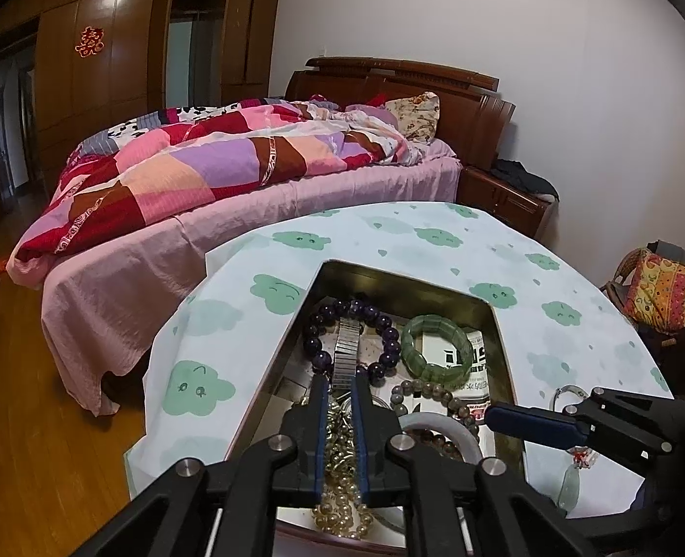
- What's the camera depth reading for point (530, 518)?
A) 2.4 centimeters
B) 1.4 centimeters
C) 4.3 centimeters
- C
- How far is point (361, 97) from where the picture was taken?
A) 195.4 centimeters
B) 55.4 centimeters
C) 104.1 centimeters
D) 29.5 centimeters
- A
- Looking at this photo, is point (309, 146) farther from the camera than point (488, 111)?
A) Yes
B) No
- B
